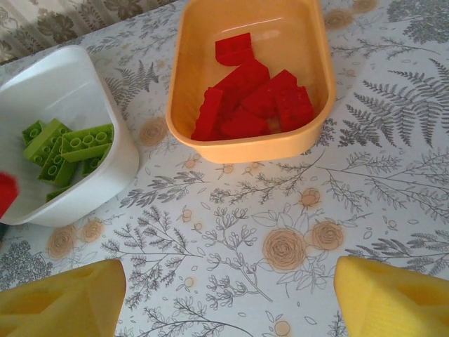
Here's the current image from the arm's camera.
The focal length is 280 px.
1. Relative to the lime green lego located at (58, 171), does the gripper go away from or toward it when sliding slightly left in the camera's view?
toward
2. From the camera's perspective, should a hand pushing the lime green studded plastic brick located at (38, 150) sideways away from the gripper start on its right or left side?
right
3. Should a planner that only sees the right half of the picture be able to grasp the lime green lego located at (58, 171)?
no
